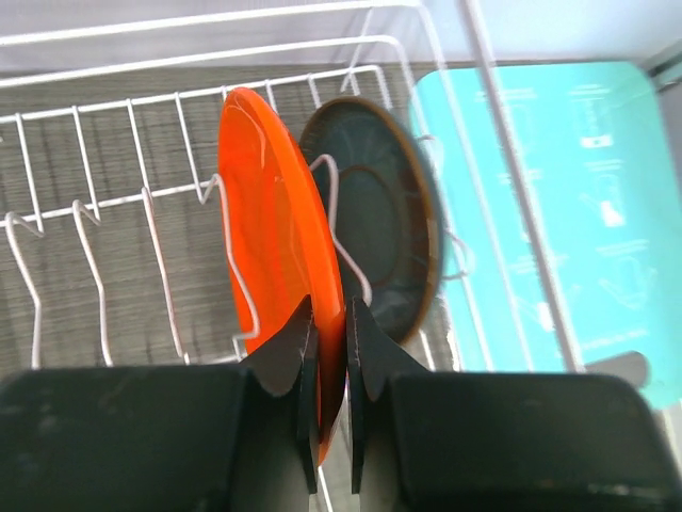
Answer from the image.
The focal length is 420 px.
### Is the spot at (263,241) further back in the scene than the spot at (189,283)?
No

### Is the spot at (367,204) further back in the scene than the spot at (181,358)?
No

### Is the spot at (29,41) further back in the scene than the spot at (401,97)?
No

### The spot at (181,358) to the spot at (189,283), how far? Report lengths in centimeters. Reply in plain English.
distance from the spot at (181,358) to the spot at (189,283) is roughly 4.9 centimetres

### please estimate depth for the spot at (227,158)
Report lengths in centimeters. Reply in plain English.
Relative to the camera, the spot at (227,158) sits at a depth of 19.8 centimetres.

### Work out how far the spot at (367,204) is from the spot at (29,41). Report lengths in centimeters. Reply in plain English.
The spot at (367,204) and the spot at (29,41) sit about 18.7 centimetres from each other.

